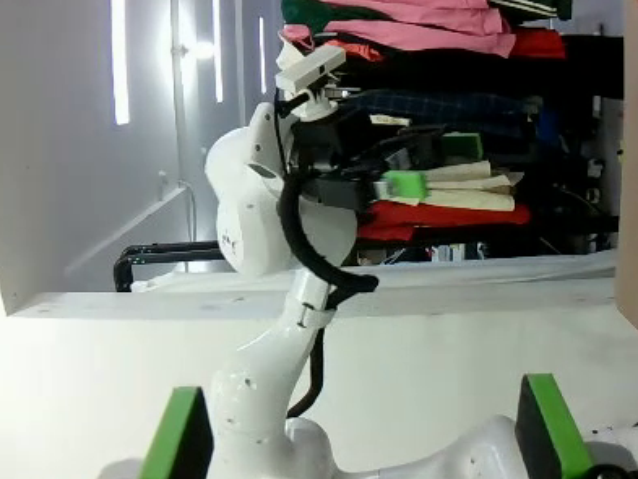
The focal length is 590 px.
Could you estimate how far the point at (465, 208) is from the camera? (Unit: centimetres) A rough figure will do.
Its depth is about 191 cm.

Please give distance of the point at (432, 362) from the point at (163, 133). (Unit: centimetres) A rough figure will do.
My estimate is 261 cm.

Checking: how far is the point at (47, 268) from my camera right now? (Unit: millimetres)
2282 mm from the camera.

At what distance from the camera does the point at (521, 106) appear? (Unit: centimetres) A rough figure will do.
The point at (521, 106) sits about 174 cm away.

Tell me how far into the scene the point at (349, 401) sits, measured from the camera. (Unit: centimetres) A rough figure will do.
Depth: 192 cm.

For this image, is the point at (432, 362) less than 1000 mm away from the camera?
nope

